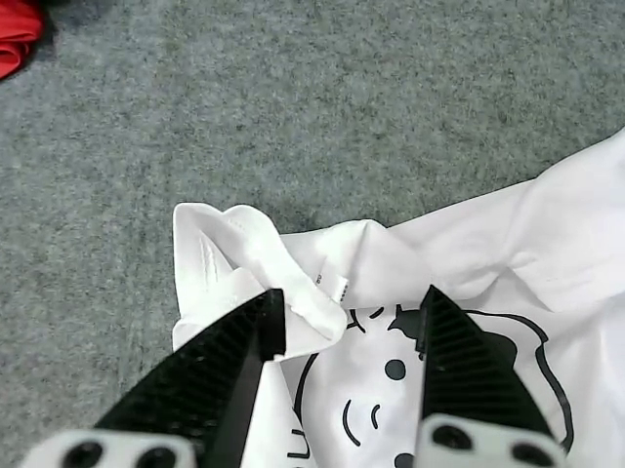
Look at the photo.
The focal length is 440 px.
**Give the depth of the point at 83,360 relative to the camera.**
22.6 cm

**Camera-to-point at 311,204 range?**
24.3 cm

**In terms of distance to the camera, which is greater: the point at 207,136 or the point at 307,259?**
The point at 207,136

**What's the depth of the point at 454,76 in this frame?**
26.2 cm

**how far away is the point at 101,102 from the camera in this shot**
25.9 cm

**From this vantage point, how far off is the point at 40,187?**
24.7 cm

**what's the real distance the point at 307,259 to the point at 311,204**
4.3 cm

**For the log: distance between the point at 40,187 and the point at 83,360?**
9.8 cm

